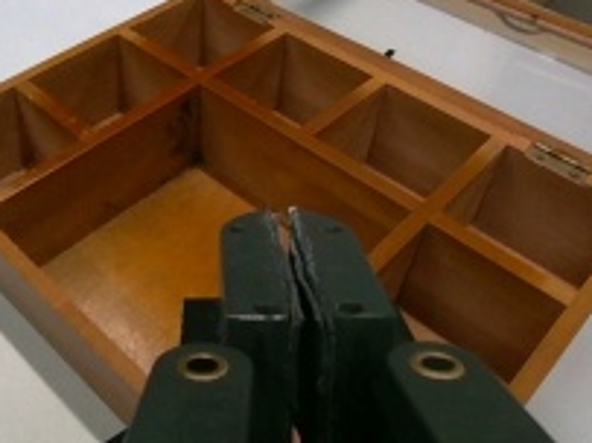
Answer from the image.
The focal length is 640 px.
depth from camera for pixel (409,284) 27.6 centimeters
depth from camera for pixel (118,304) 27.1 centimeters
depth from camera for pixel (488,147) 28.3 centimeters
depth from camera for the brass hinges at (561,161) 28.2 centimeters
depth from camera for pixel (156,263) 28.7 centimeters
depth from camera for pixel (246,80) 33.1 centimeters
